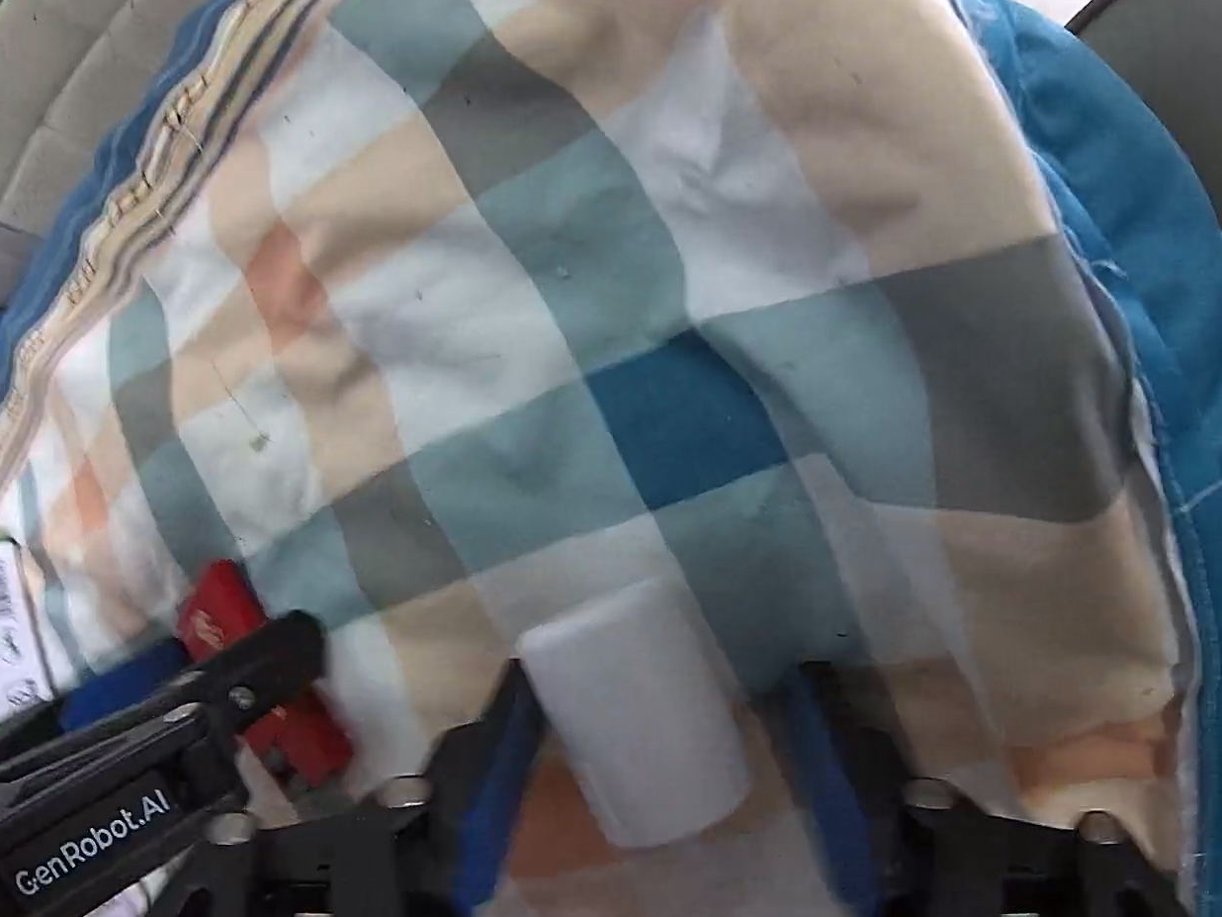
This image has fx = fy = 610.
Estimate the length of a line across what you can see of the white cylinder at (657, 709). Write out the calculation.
Real span ≈ 2.9 cm
Opposite edges: (566, 753), (719, 681)
Span in pixels = √((719 - 566)² + (753 - 681)²) = 169 px
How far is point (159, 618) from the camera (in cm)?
14.1
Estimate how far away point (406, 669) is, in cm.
12.1
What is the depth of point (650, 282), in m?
0.10
